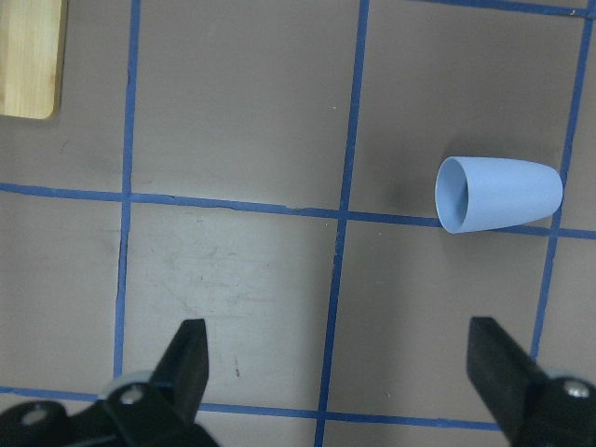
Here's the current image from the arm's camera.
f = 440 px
the cup relative offset (hand frame) (centimeters) = right by 14.8; up by 1.3; forward by 25.9
